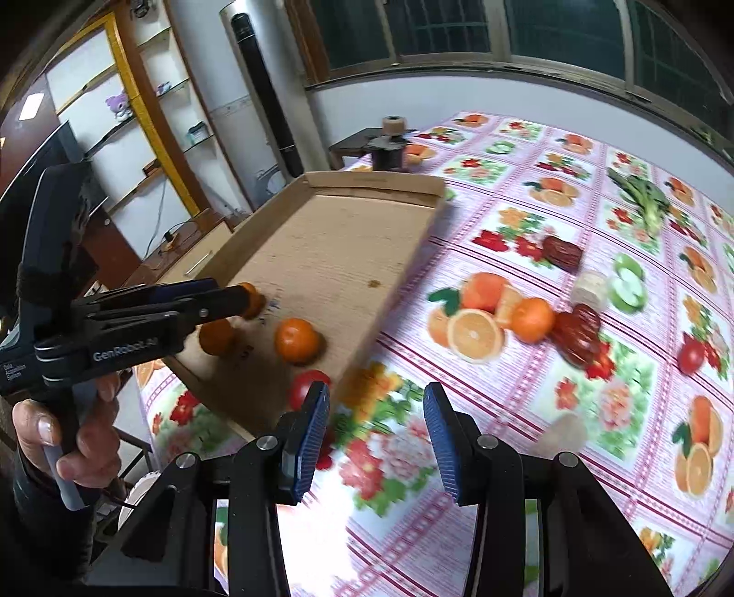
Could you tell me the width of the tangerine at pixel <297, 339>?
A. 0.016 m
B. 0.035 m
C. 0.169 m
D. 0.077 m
B
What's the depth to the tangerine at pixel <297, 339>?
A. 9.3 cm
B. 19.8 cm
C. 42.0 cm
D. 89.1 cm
B
